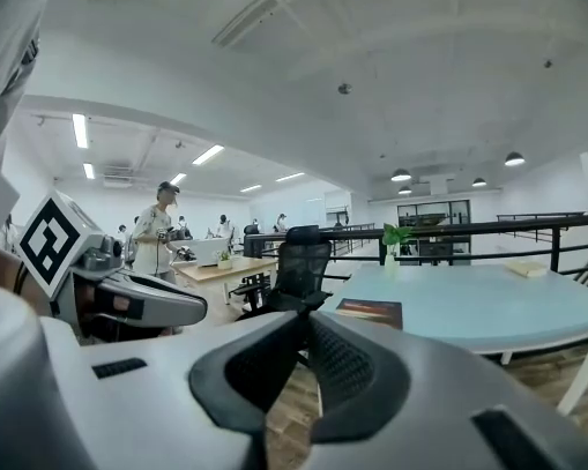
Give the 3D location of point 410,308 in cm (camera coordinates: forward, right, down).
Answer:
(51.0, 40.1, 26.2)

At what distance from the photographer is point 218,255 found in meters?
1.471

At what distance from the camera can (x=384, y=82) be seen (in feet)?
6.709

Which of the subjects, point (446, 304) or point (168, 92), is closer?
point (446, 304)

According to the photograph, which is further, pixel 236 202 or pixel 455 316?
pixel 236 202

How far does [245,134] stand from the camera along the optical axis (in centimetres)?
200.6

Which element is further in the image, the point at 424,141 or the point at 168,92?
the point at 424,141

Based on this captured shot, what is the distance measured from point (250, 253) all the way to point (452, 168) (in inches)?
264.81

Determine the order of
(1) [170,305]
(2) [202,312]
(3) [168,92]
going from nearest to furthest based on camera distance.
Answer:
1. (1) [170,305]
2. (2) [202,312]
3. (3) [168,92]

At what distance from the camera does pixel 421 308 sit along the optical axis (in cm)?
49.3

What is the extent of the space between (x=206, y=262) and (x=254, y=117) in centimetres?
195.2

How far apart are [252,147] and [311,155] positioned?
1399mm

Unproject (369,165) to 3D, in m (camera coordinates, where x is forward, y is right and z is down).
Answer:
(4.816, 2.289, -2.121)

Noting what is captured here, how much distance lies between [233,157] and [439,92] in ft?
16.419

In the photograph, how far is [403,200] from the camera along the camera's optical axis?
598.6 cm

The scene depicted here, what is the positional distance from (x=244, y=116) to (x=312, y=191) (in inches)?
168.92

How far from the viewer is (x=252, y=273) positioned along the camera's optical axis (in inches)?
57.57

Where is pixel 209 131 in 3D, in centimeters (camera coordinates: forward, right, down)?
(160.1, -91.7, -110.3)

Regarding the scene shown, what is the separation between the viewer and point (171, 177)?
5.041m

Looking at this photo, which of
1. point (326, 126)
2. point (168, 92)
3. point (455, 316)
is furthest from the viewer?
point (326, 126)

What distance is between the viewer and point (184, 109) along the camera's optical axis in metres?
1.346

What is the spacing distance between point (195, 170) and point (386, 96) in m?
5.355

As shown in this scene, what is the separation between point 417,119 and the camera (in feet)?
8.912
